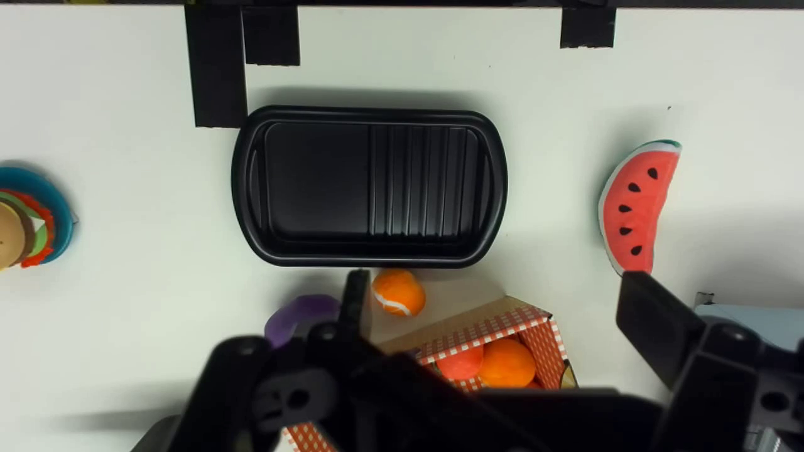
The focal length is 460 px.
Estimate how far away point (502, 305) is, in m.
0.480
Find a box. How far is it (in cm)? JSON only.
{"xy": [506, 317], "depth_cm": 43.4}
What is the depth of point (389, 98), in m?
0.433
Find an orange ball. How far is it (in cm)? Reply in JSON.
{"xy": [509, 363], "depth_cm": 46.6}
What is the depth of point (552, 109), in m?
0.441
